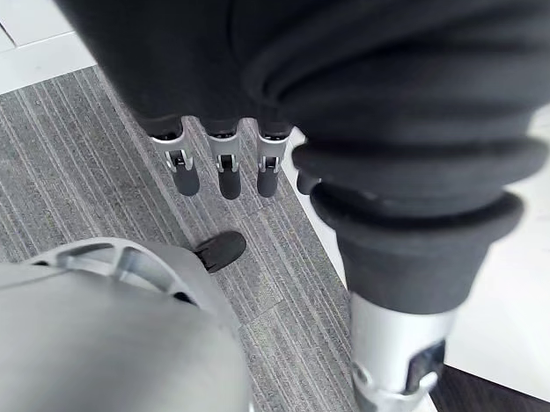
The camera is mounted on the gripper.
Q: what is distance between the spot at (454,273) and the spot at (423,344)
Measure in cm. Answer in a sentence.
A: The vector from the spot at (454,273) to the spot at (423,344) has a length of 2.2cm.
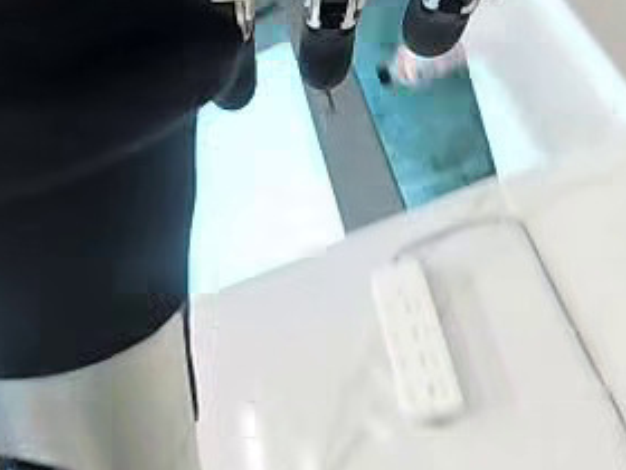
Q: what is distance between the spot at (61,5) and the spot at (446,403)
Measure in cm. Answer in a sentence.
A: The vector from the spot at (61,5) to the spot at (446,403) has a length of 64.5cm.
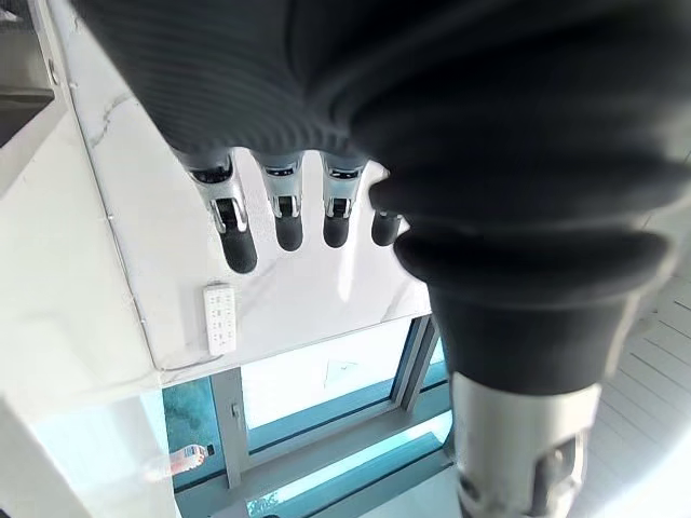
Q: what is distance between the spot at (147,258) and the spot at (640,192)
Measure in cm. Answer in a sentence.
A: The vector from the spot at (147,258) to the spot at (640,192) has a length of 79.1cm.
